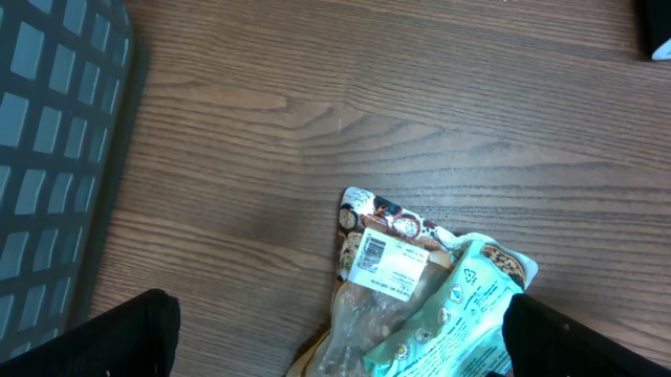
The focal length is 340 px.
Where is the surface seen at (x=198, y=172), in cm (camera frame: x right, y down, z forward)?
(-11.6, -1.4, 28.5)

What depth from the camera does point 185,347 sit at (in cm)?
27.6

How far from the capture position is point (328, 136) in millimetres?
281

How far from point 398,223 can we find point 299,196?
0.274ft

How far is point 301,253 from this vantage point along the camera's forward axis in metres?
0.276

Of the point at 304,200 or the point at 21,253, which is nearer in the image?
the point at 21,253

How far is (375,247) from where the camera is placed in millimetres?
242

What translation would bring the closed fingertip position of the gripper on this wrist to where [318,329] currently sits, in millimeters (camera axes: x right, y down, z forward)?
(-14, 78, 176)

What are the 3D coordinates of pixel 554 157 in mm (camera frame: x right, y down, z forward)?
(174, -25, 271)

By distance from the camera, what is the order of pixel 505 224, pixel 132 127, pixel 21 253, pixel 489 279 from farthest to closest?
pixel 132 127
pixel 505 224
pixel 489 279
pixel 21 253

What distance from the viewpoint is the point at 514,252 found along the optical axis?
9.50 inches

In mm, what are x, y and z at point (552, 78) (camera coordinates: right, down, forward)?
(175, -91, 275)

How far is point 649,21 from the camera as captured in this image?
0.882 feet

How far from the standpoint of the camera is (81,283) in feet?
0.908

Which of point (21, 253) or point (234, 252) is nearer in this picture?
point (21, 253)

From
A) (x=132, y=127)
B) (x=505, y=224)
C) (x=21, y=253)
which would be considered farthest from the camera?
(x=132, y=127)

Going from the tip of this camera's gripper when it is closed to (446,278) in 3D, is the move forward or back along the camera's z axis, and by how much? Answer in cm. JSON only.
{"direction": "forward", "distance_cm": 14.4}

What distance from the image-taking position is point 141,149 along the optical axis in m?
0.288

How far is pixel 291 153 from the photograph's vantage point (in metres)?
0.281

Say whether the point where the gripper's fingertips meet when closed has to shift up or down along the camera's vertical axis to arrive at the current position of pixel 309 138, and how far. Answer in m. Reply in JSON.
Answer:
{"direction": "up", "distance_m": 0.075}

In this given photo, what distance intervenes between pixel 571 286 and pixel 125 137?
0.384 m

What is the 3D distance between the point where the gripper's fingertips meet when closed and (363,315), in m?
0.151

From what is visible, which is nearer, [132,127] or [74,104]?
[74,104]

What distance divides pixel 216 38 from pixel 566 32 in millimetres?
293

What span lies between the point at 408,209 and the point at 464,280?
69mm

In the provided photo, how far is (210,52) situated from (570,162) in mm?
312

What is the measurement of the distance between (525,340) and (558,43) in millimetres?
282
